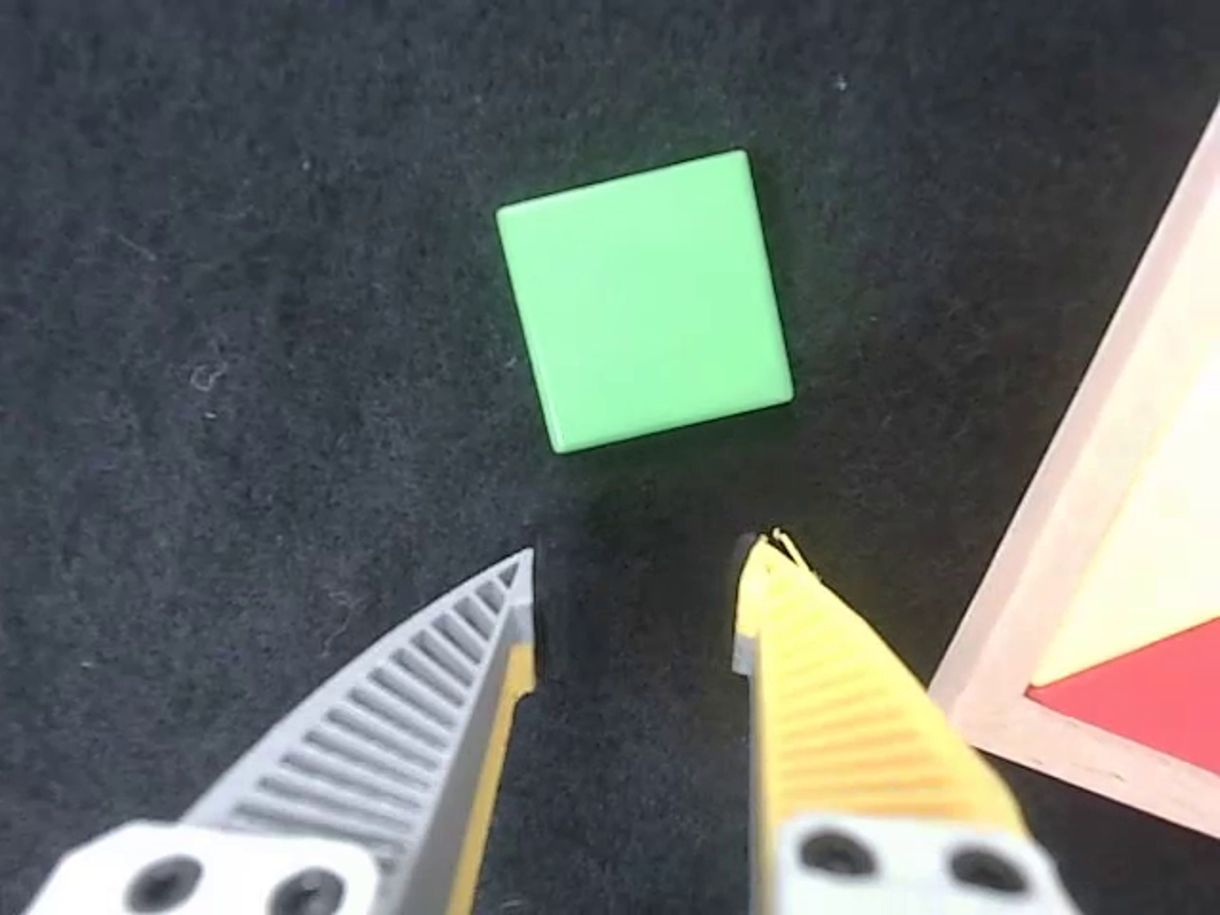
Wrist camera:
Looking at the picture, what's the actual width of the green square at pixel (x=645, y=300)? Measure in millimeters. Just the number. 35
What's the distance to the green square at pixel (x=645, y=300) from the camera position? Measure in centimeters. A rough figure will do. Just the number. 12
